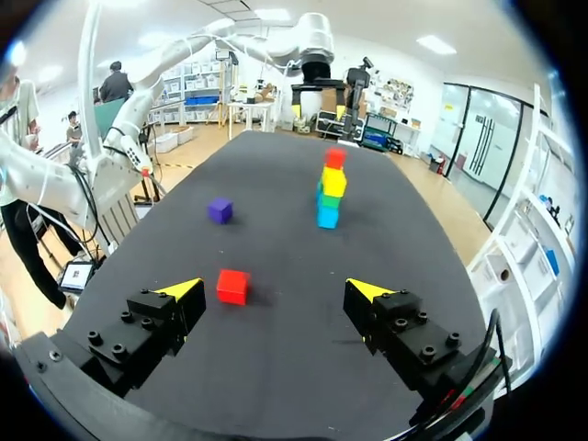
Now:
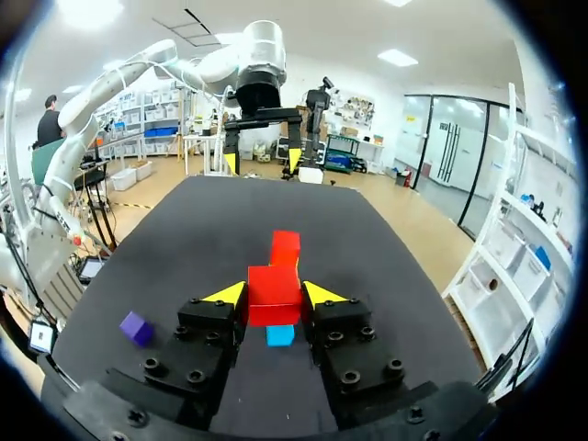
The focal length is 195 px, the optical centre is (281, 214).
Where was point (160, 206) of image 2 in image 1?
[226, 148]
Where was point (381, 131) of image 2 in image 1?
[419, 116]
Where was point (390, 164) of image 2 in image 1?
[426, 150]
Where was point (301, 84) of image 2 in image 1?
[342, 61]
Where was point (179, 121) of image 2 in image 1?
[220, 91]
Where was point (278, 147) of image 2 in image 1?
[318, 120]
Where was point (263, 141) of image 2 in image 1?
[303, 114]
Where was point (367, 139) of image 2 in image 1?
[404, 121]
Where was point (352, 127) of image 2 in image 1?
[391, 108]
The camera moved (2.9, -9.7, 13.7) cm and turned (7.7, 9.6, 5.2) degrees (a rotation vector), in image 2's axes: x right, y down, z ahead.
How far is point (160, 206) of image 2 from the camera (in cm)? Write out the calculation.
Same point in image 1: (226, 148)
Lens distortion: too large to triangulate
Estimated depth ≈ 47.0 cm
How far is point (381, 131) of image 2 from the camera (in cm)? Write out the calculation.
Same point in image 1: (419, 116)
Lens distortion: too large to triangulate
Estimated depth ≈ 410.4 cm
